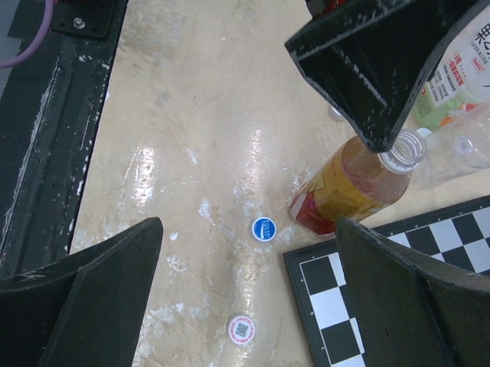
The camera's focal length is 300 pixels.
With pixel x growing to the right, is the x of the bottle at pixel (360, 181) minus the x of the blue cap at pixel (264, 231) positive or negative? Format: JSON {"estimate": "positive"}
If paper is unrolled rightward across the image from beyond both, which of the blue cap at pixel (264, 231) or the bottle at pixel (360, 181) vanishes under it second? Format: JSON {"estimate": "the bottle"}
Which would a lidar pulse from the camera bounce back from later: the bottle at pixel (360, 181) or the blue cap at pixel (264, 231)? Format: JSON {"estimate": "the blue cap"}
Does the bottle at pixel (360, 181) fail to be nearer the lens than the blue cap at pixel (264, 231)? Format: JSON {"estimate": "no"}
